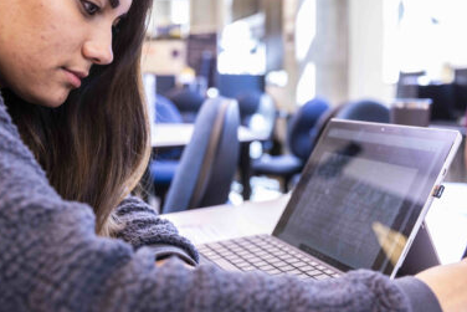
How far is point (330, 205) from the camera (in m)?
0.725
